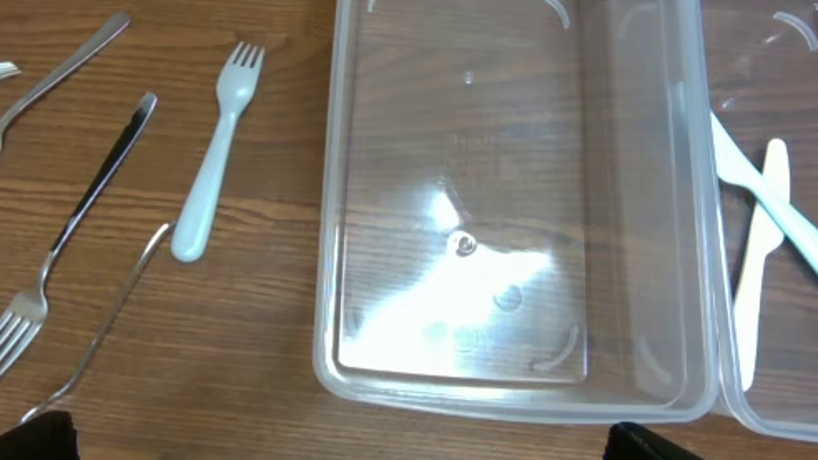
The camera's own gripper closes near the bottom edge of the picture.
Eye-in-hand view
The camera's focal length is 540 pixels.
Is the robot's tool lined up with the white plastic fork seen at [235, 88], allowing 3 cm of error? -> no
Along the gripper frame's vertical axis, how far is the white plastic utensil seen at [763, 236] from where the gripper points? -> down by 7.6 cm
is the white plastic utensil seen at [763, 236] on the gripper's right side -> yes
